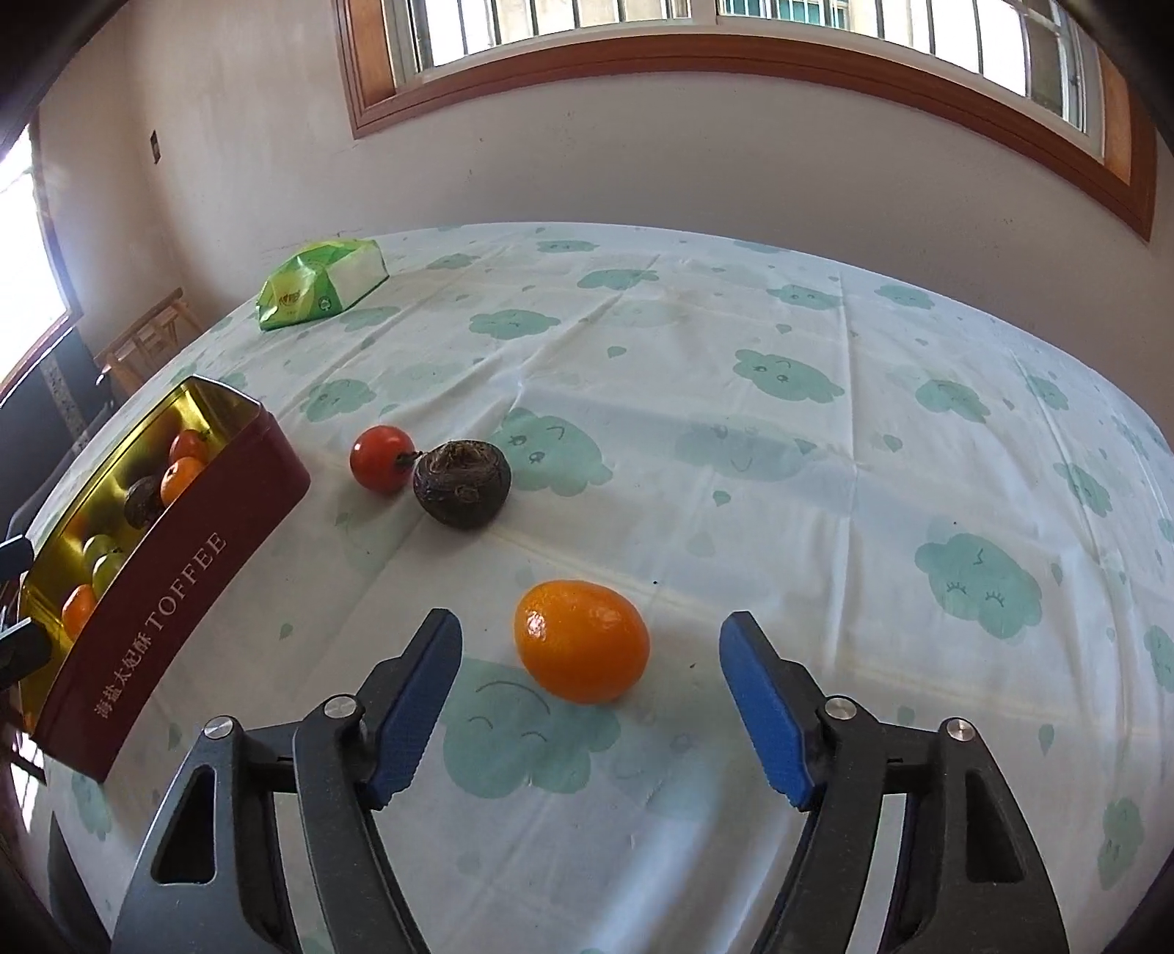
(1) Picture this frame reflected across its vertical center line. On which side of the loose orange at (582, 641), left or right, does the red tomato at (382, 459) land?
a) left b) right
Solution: b
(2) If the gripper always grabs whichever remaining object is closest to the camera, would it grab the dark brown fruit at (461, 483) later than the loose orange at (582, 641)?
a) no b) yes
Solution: b
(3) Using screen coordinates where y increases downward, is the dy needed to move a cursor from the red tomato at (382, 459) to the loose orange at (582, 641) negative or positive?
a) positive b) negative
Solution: a
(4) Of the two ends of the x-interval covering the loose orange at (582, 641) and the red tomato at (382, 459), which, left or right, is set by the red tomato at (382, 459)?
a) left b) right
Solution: a
